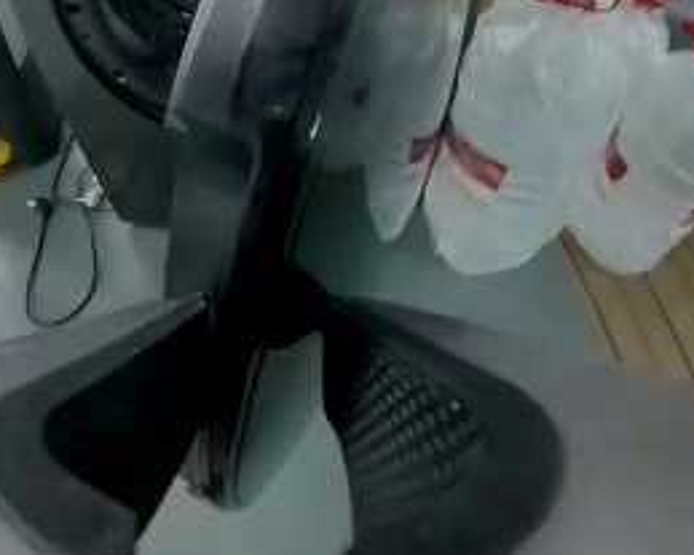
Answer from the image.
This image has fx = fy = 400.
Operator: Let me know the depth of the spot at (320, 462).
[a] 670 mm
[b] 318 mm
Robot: [a] 670 mm
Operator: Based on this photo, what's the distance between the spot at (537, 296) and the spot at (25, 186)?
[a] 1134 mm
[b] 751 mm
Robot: [a] 1134 mm
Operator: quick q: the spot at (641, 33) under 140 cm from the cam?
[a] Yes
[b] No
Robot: [a] Yes
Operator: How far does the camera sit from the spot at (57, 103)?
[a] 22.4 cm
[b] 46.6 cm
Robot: [b] 46.6 cm
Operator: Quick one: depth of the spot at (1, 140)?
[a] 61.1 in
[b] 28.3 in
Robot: [b] 28.3 in
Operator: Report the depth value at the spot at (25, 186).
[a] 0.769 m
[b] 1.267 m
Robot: [a] 0.769 m
